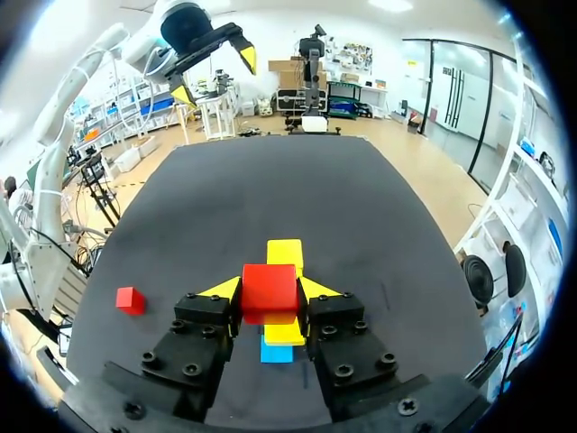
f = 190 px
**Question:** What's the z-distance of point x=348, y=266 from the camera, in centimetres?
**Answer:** 24.1 centimetres

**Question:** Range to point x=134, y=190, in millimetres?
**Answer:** 1778 millimetres

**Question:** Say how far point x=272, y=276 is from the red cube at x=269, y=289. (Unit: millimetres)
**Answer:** 8 millimetres

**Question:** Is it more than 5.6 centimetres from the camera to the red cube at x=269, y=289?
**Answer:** Yes

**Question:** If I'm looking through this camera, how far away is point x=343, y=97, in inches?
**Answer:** 126.1 inches

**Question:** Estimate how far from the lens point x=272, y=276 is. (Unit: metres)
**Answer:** 0.100 metres

